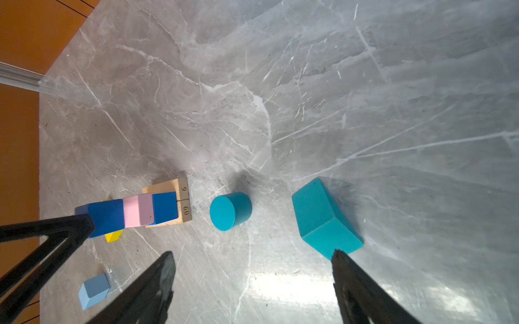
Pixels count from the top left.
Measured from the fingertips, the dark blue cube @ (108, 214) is 0.166 metres away.
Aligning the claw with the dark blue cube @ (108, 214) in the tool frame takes 0.141 metres left and 0.041 metres down.
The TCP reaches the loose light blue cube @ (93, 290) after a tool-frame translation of 0.260 metres left, 0.230 metres down and 0.115 metres forward.
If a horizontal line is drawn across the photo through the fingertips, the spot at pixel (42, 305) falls below it.
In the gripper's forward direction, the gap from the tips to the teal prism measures 0.032 metres.
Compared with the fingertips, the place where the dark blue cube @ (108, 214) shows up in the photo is higher.
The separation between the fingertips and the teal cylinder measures 0.071 metres.
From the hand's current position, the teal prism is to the right.
